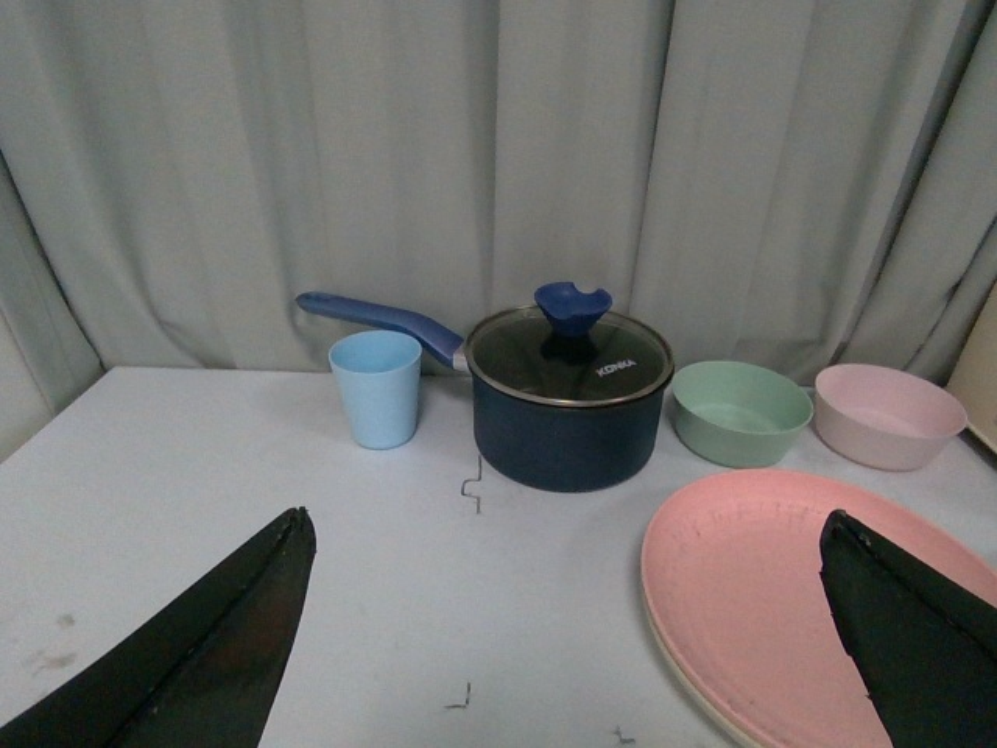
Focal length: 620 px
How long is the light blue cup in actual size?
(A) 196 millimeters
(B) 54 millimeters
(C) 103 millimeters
C
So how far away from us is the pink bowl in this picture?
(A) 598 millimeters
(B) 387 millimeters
A
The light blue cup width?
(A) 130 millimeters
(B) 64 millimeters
B
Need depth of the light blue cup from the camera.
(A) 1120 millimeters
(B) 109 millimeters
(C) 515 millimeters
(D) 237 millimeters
C
